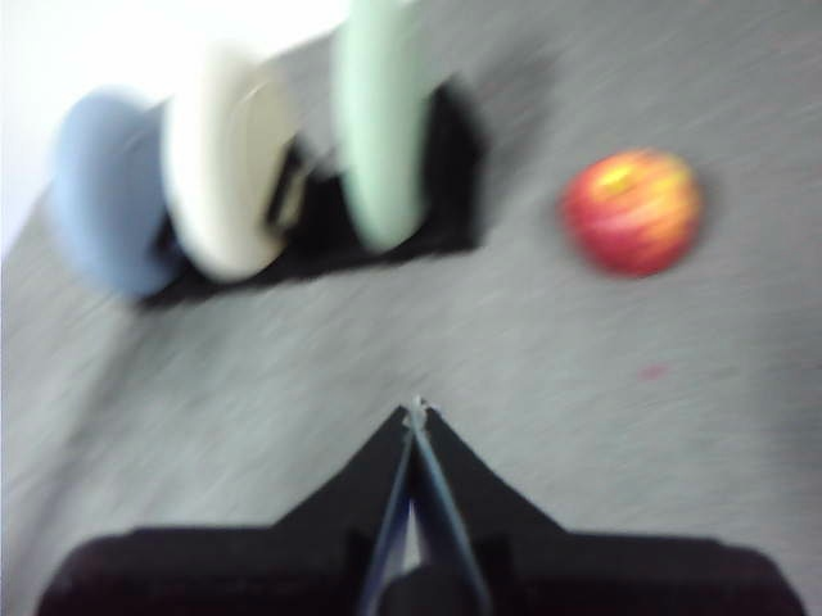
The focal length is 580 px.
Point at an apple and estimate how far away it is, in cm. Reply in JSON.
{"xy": [632, 212], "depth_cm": 33.3}
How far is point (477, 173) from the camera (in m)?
0.49
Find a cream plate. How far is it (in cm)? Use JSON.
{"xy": [225, 181], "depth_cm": 43.2}
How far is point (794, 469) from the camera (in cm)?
28.7
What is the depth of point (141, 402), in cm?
55.8
